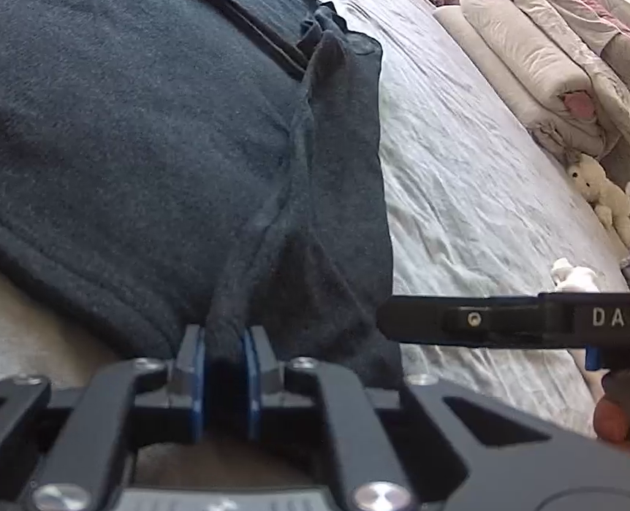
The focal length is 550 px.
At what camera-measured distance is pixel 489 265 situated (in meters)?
0.442

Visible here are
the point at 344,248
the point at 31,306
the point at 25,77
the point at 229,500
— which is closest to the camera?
the point at 229,500

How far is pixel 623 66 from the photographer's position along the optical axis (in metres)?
1.394

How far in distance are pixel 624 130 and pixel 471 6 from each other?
63.0 centimetres

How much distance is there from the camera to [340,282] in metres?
0.230

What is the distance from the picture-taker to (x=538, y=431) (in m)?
0.078

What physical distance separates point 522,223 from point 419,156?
224mm

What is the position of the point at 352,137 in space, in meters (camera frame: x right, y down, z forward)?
(0.027, -0.079, 0.365)

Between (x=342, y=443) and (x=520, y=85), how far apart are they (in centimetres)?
157.2

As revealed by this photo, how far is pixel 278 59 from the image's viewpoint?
40.3cm

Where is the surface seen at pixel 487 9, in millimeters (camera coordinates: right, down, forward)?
(572, -752, 1537)

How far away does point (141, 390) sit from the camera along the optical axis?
9.7cm

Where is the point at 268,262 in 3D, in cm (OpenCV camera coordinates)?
(-1.7, 0.3, 20.2)

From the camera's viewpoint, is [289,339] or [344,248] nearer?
[289,339]

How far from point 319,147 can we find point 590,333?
0.201m

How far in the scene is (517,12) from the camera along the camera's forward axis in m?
1.500

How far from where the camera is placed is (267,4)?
0.462 meters

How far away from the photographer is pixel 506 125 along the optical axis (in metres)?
1.146

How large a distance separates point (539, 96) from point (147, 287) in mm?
1484

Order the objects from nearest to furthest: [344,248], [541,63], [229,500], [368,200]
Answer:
1. [229,500]
2. [344,248]
3. [368,200]
4. [541,63]

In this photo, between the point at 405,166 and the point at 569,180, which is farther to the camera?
the point at 569,180

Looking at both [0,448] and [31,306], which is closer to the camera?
[0,448]

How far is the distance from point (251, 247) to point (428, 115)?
1.643 ft
